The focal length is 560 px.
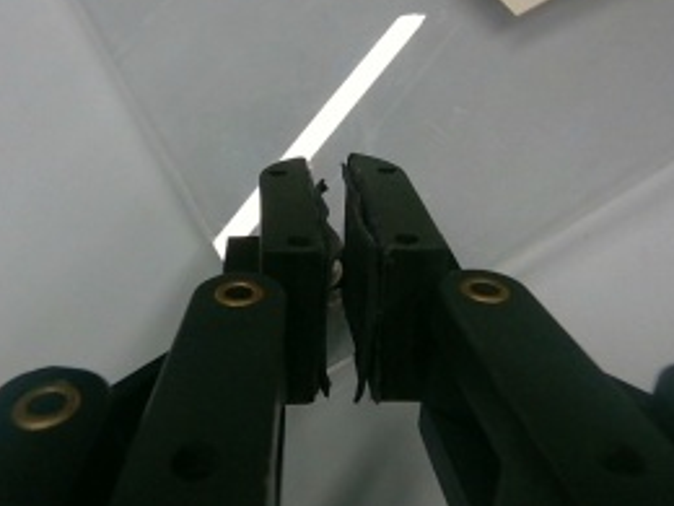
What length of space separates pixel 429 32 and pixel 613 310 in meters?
0.078

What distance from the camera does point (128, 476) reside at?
0.050 metres

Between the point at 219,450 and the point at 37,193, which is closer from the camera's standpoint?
the point at 219,450

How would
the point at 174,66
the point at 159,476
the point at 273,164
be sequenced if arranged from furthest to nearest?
the point at 174,66 → the point at 273,164 → the point at 159,476

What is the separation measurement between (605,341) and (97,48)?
13.4 centimetres

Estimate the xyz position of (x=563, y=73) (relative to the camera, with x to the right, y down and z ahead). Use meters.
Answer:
(0.054, -0.043, 0.138)

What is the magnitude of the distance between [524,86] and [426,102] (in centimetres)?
2.4

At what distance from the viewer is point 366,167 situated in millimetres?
106

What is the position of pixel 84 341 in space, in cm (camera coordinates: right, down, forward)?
(-5.0, 1.7, 10.9)

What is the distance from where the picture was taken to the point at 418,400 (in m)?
0.091

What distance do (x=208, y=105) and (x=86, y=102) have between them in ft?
0.098

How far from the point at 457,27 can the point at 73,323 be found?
0.374ft

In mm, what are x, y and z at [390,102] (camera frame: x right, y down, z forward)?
(12, -36, 133)

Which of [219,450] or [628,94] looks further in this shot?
[628,94]

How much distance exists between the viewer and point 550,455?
5.4cm

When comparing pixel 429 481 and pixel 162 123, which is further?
pixel 162 123

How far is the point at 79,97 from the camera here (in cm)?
13.0

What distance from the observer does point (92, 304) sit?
0.111m

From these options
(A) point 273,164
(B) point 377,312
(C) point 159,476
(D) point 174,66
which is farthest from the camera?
(D) point 174,66

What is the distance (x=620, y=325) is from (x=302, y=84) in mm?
86

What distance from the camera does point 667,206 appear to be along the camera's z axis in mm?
125

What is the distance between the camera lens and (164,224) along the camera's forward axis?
0.389ft

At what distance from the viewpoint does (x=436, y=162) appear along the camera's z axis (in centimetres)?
12.7
